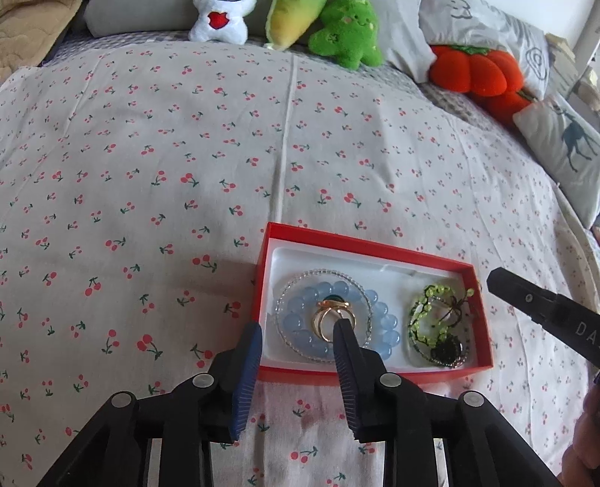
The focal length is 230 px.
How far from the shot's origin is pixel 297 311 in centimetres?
16.7

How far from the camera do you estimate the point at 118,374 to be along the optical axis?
0.141 m

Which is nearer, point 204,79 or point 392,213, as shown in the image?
point 392,213

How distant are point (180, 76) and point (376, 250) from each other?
33.2 cm

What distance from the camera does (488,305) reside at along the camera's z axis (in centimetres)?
26.1

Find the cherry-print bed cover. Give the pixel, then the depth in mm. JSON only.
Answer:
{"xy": [188, 150], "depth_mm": 257}

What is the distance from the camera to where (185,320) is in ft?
0.579

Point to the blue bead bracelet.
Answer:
(379,322)

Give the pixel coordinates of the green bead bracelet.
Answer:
(424, 318)

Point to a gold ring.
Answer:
[330, 318]

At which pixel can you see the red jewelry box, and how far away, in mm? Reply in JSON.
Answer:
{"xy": [392, 251], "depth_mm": 198}

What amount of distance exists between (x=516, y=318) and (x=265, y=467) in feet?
1.060

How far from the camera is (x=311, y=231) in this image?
0.183m

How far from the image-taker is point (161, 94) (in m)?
0.278

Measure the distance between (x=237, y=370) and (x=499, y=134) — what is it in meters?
0.796

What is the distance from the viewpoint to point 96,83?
0.260 meters

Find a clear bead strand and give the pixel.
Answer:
(296, 279)

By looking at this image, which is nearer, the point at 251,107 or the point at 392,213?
the point at 392,213

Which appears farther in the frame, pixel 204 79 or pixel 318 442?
pixel 204 79

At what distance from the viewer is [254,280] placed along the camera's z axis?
21.1cm

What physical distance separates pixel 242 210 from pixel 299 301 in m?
0.107

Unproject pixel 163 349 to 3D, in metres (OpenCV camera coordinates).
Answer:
(-0.092, 0.065, 0.160)

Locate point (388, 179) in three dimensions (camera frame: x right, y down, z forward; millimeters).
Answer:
(105, -87, 311)
